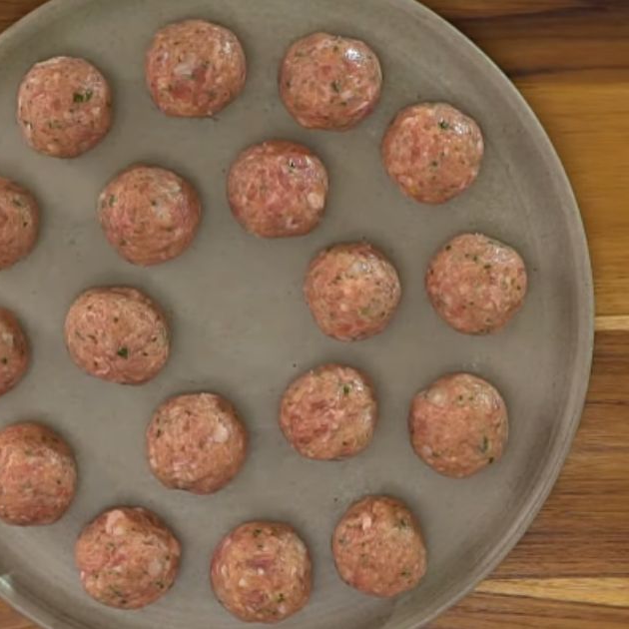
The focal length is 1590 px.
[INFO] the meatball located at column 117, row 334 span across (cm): 4
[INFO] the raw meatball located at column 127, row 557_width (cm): 4
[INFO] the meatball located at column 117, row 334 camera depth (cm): 62
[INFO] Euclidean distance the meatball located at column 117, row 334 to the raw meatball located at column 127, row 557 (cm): 9
